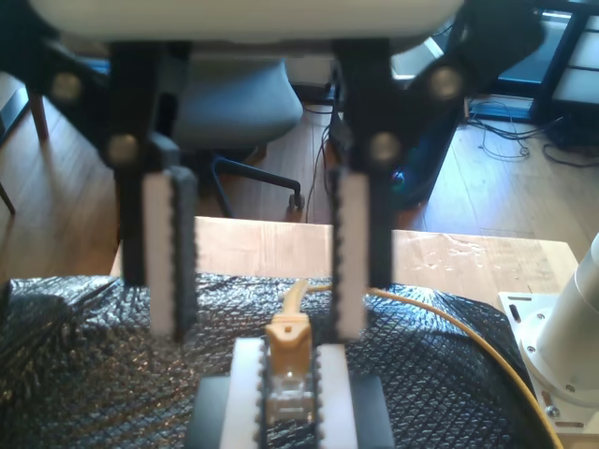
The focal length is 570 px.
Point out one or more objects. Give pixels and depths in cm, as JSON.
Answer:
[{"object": "office chair", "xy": [239, 112], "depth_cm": 141.9}]

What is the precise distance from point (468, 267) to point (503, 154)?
1724 millimetres

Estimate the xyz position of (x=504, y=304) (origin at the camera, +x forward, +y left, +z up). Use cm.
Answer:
(69.3, -24.5, -9.1)

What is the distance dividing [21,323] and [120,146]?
0.435 metres

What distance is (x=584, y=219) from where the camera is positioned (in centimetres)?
207.8

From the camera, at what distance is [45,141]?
6.552ft

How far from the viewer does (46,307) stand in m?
0.517

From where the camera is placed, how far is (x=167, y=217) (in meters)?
0.134

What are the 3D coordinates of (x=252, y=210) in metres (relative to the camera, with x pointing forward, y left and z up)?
(1.871, 0.159, 0.058)

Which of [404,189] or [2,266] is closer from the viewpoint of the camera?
[2,266]

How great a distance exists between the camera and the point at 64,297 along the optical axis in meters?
0.530

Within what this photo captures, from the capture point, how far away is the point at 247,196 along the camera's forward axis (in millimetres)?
1920

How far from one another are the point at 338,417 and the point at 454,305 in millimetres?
523

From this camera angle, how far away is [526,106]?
259.6 centimetres

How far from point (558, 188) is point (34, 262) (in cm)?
184.3

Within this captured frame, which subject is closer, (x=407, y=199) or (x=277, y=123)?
(x=277, y=123)

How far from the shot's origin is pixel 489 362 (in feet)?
1.772

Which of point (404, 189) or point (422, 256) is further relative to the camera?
point (404, 189)
